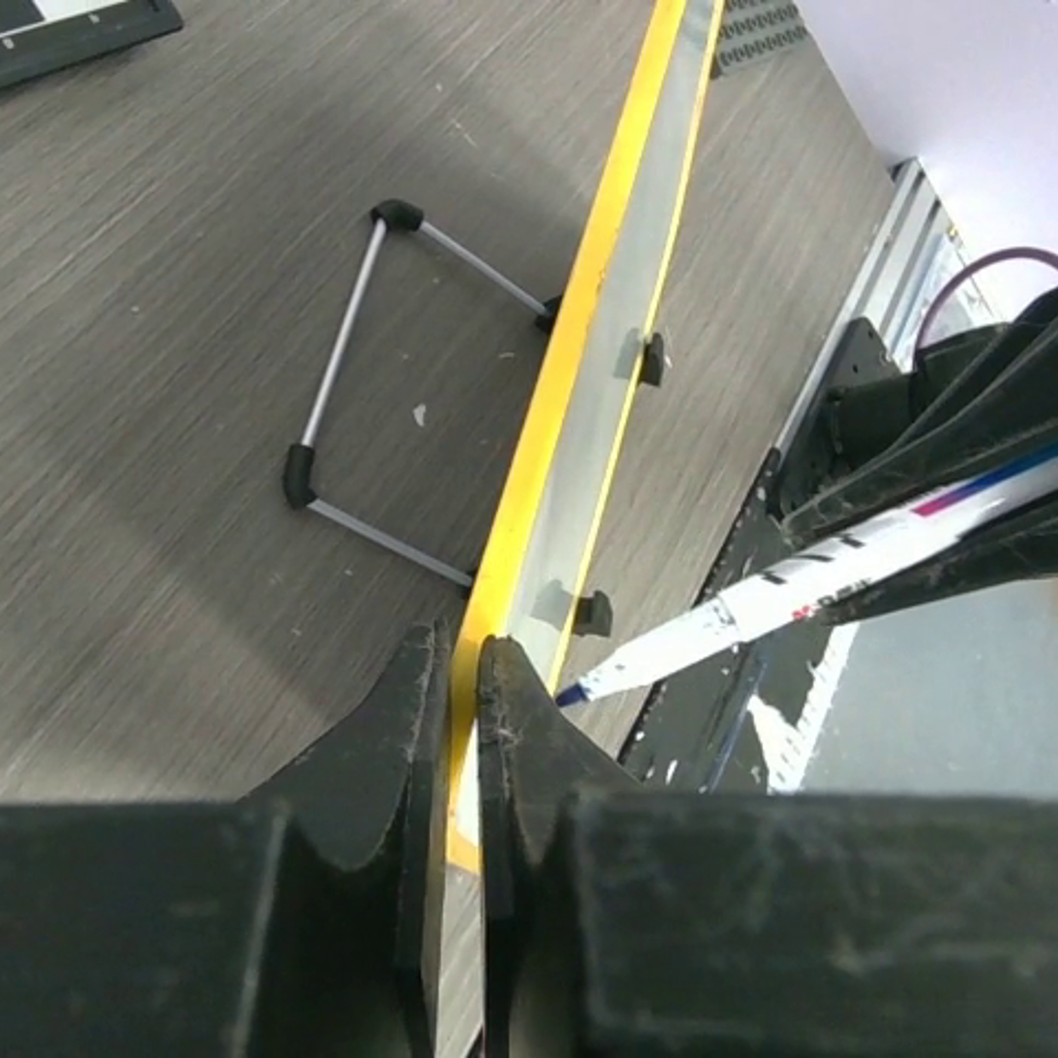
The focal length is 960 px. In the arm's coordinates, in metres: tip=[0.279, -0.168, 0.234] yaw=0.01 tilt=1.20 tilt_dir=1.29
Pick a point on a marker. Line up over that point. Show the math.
Marker: at (891, 541)
Going straight down, the gripper lands at: (72, 709)
Error right in the picture ≈ 0.065 m
Error up in the picture ≈ 0.019 m
Picture right, in the arm's axes = (cos(yaw), sin(yaw)) = (cos(0.01), sin(0.01)) = (1.000, 0.010)
Picture up, in the arm's axes = (-sin(yaw), cos(yaw)) = (-0.010, 1.000)
Move = error right * picture right + error up * picture up = 0.065 * (1.000, 0.010) + 0.019 * (-0.010, 1.000) = (0.065, 0.020) m
New position = tip + move = (0.279, -0.168) + (0.065, 0.020) = (0.344, -0.148) m
Length of the move = sqrt(0.065^2 + 0.020^2) = 0.068 m
Lined up before moving (within 0.02 m)? 0.068 >= 0.02, so no
